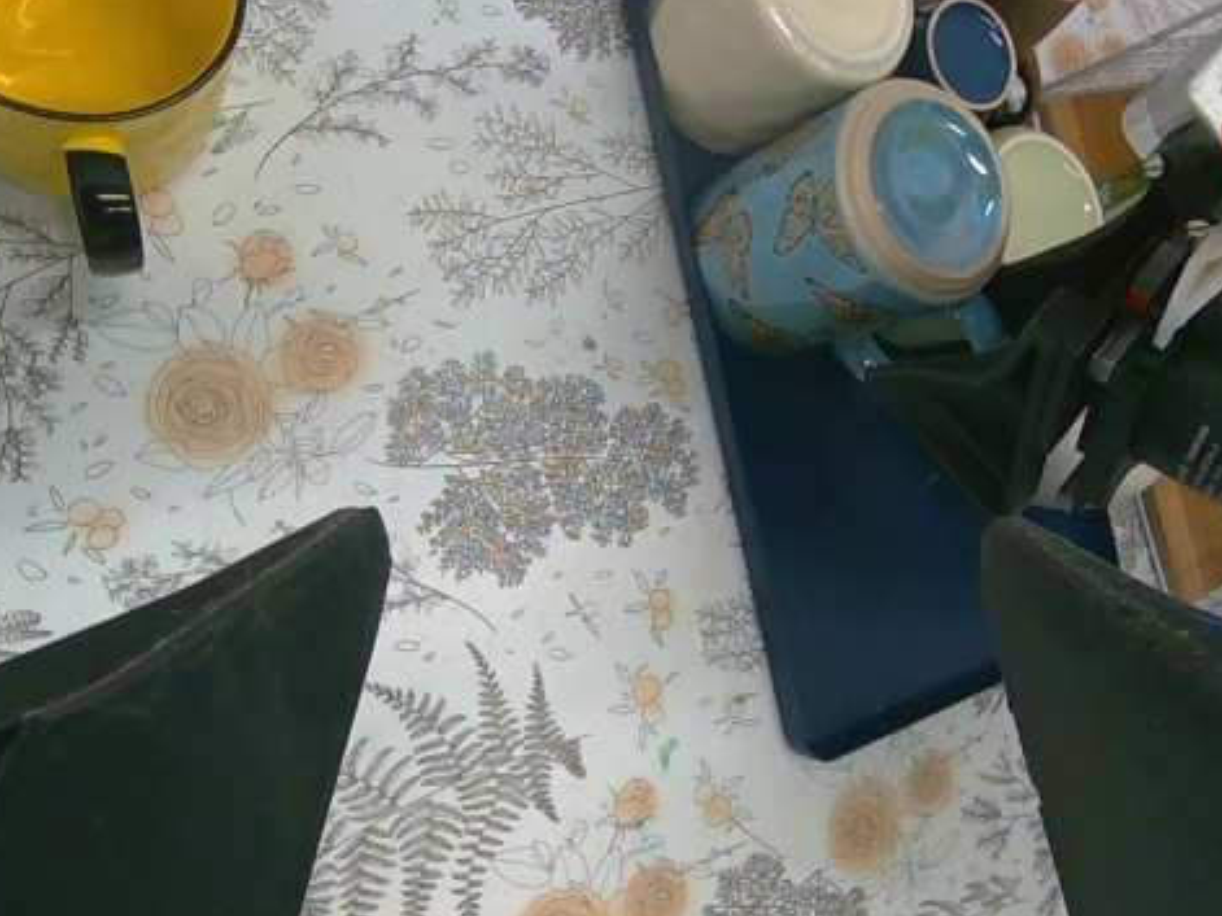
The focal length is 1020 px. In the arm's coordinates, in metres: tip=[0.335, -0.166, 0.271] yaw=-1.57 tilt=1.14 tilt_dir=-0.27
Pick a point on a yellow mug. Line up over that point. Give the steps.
Yellow mug: pixel (50, 3)
Where the gripper would land: (334, 576)
Offset right in the picture ≈ -0.106 m
Offset up in the picture ≈ 0.182 m
Picture right, in the arm's axes = (cos(yaw), sin(yaw)) = (cos(-1.57), sin(-1.57)) = (0.001, -1.000)
Picture up, in the arm's axes = (-sin(yaw), cos(yaw)) = (1.000, 0.001)
Move = offset right · picture right + offset up · picture up = -0.106 · (0.001, -1.000) + 0.182 · (1.000, 0.001) = (0.182, 0.106) m
New position = tip + move = (0.335, -0.166) + (0.182, 0.106) = (0.517, -0.060) m
Distance to move = √(0.182² + 0.106²) = 0.211 m
Lined up before moving (within 0.02 m)? 0.211 ≥ 0.02, so no
